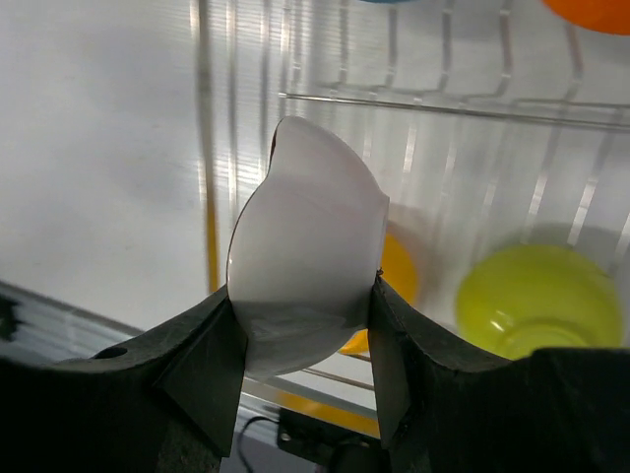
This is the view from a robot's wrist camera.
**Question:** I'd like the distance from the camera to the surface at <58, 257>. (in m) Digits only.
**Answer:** 0.473

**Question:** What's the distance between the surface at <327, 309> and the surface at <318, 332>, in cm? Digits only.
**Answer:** 0.8

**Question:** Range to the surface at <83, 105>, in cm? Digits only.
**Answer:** 38.2

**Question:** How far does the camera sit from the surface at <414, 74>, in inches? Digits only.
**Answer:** 11.0

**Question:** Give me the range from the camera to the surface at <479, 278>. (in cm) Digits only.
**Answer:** 27.6

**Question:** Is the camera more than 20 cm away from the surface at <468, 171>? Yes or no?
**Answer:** Yes.

